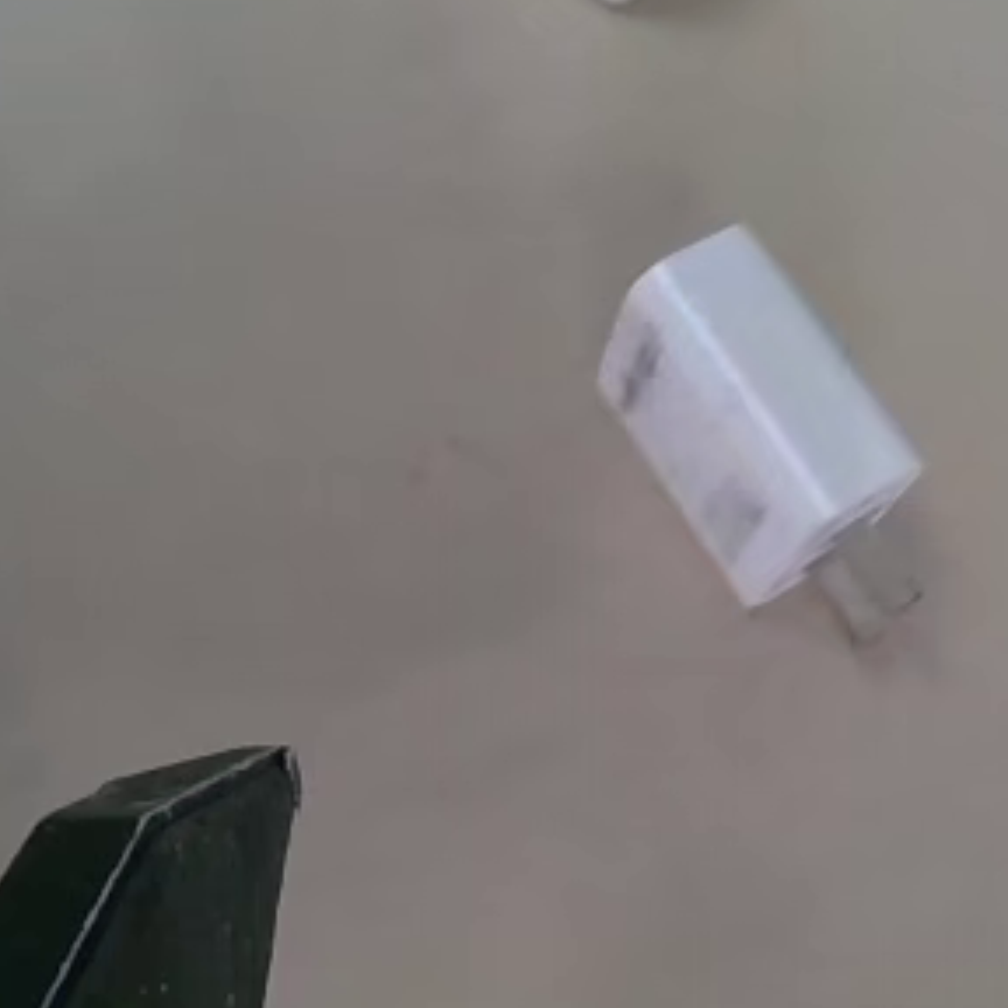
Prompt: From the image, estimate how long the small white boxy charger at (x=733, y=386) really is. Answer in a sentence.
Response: Tip to tip, the small white boxy charger at (x=733, y=386) measures about 0.068 meters.

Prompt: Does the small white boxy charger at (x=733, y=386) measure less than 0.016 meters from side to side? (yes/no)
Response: No

